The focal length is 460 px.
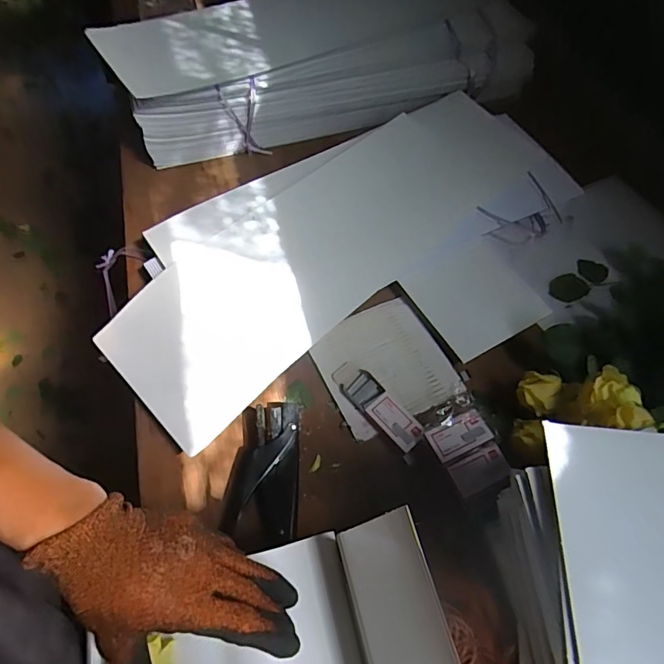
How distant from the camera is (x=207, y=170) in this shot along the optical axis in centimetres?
75.0

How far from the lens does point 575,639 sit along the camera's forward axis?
0.259 metres

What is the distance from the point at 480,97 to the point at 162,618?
935 mm

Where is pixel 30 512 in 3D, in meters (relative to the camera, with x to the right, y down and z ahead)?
(-0.182, 0.109, 0.279)

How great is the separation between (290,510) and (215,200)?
1.412 ft

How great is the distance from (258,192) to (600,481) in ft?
1.856

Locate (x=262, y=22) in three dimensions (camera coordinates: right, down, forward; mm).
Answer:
(-119, -532, 795)

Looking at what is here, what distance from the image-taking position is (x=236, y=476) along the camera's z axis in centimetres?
51.5

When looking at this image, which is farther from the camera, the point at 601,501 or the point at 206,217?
the point at 206,217

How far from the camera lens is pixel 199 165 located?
76.5 centimetres

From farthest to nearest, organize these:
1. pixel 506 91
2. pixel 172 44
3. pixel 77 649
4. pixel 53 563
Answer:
pixel 506 91 > pixel 172 44 > pixel 77 649 > pixel 53 563

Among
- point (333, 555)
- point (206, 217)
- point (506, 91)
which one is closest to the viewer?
point (333, 555)

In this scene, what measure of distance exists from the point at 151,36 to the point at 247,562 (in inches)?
32.69

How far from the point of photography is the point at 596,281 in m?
0.678

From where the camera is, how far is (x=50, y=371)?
1.593 meters

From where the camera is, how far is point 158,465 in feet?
1.747

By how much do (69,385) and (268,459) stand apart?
4.490ft

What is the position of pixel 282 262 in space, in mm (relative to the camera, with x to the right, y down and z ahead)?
(-64, -91, 606)

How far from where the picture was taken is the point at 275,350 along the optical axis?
54.4cm

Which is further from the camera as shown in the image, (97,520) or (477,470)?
(477,470)

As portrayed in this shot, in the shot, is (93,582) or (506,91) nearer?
(93,582)

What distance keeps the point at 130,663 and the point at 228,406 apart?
262 mm

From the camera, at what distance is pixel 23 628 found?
27.1cm
